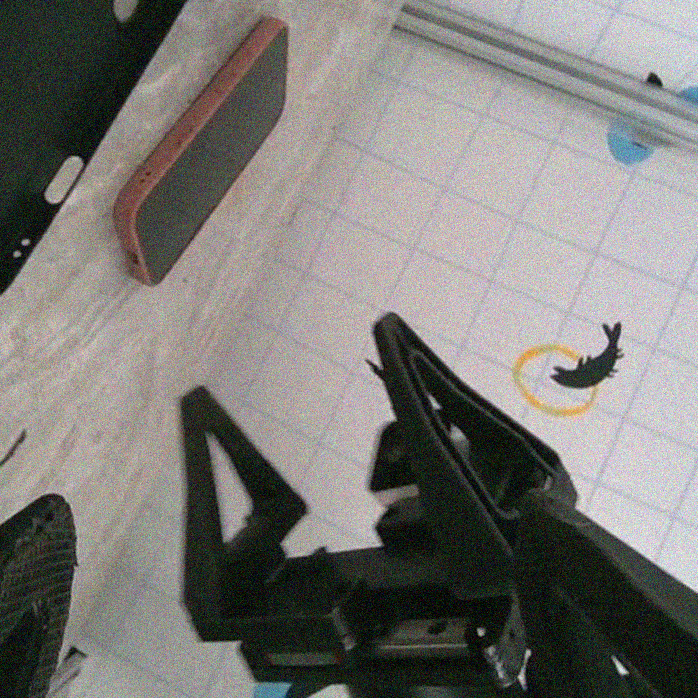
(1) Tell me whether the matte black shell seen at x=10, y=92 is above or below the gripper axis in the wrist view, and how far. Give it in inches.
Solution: Up: 1.7 in
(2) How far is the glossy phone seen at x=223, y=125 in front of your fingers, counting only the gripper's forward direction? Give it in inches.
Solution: 10.2 in
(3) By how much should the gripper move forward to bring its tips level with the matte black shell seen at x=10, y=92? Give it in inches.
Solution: 5.0 in
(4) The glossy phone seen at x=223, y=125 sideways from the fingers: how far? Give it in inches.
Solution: Left: 1.3 in
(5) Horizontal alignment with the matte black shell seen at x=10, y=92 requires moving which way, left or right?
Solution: Left
